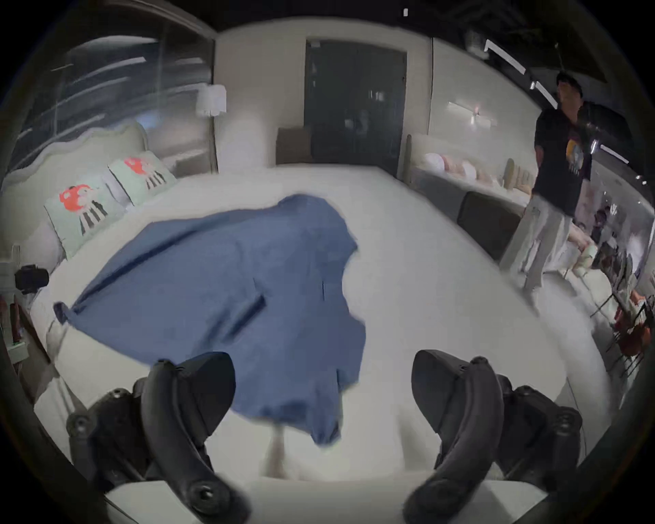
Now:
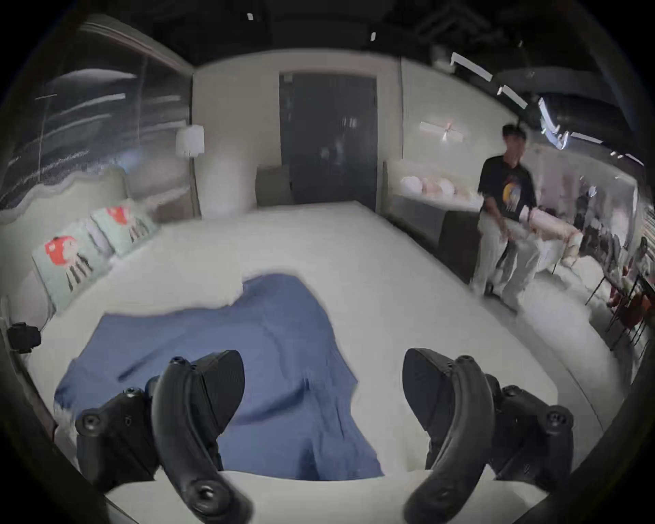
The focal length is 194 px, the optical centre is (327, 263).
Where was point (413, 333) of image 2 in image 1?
[428, 275]
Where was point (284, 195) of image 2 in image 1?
[304, 156]
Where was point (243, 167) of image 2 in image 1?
[264, 129]
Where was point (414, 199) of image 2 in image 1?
[436, 175]
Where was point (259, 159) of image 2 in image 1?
[281, 120]
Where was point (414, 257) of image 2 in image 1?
[432, 216]
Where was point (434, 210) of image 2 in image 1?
[454, 190]
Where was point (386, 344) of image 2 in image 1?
[400, 279]
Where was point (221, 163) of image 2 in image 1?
[242, 123]
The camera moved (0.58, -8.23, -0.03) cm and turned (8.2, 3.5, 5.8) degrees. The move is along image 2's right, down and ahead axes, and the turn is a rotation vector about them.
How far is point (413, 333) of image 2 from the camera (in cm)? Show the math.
Same point in image 1: (428, 275)
Lens distortion: too large to triangulate
Depth ≈ 33.0 cm
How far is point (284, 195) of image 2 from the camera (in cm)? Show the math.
Same point in image 1: (304, 156)
Lens distortion: too large to triangulate
Depth ≈ 189.4 cm
